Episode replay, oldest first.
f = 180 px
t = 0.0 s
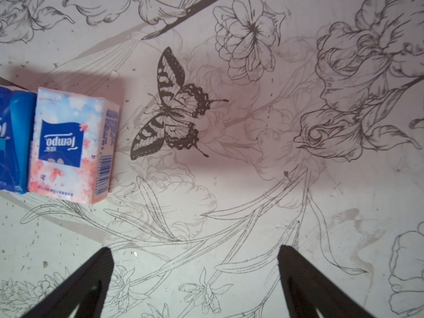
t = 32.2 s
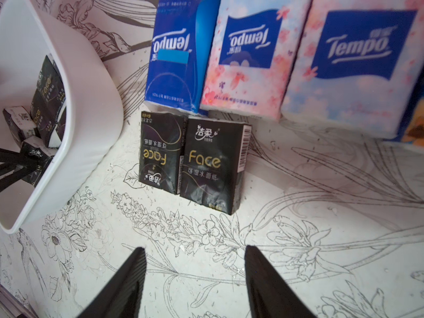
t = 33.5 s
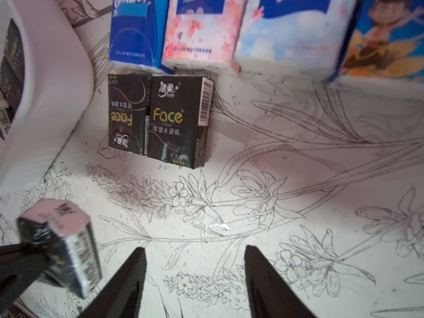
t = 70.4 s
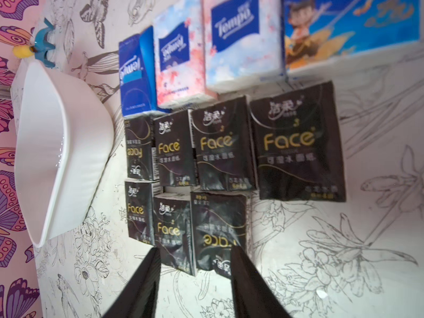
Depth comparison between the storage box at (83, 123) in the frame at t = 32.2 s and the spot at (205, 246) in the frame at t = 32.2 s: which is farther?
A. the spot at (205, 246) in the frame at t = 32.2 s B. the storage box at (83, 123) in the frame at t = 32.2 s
A
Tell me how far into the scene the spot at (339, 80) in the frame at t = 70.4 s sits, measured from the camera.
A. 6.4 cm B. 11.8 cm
B
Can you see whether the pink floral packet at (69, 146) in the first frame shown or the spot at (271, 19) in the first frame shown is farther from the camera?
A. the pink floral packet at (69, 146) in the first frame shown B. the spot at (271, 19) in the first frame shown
B
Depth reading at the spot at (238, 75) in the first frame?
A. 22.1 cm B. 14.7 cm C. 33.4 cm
B
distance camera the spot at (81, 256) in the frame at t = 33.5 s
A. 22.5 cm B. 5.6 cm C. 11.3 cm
C
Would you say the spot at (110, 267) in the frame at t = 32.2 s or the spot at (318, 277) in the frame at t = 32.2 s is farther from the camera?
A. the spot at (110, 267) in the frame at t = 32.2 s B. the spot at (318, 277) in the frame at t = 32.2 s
A
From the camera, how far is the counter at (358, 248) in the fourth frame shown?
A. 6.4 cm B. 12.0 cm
B
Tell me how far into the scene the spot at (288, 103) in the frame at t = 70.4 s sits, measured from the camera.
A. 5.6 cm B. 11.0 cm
B
